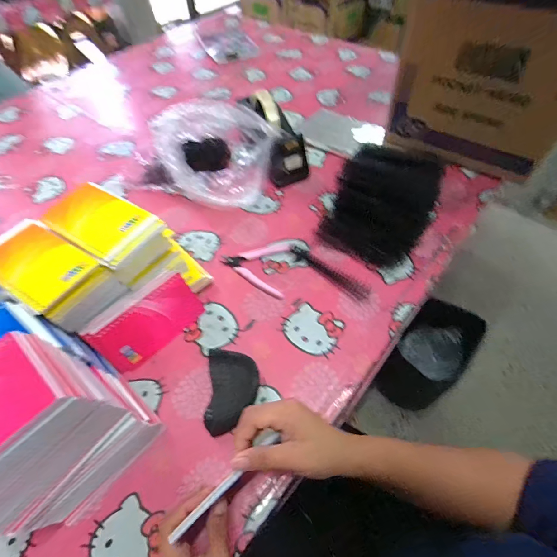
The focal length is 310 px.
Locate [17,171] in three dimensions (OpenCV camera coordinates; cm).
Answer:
(-58.1, -23.7, 72.4)

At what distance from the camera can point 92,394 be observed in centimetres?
28.1

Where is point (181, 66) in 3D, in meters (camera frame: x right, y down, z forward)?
(-0.303, -0.659, 1.017)

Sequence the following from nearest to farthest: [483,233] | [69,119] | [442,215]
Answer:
[442,215], [69,119], [483,233]

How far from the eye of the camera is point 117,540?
1.081ft

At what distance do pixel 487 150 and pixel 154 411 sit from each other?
2.374 ft

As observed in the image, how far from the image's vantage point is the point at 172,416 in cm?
39.6

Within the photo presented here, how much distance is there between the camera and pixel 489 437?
1066 millimetres

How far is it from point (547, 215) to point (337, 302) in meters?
2.016

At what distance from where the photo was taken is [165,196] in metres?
0.651

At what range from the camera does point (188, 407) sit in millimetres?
403

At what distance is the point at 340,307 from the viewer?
18.71 inches

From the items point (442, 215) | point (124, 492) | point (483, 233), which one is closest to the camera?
point (124, 492)

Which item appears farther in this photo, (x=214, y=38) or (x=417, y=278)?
(x=214, y=38)

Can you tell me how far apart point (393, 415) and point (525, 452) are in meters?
0.466

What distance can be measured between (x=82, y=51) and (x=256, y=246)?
2039 mm

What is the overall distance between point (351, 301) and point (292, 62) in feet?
2.844

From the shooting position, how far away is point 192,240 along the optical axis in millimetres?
572

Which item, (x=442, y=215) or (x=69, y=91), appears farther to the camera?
(x=69, y=91)

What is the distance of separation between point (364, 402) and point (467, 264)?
3.050ft

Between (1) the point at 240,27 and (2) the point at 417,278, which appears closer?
(2) the point at 417,278

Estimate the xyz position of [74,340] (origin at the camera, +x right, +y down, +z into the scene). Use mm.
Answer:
(-237, 74, 370)

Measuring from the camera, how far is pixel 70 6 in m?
1.628
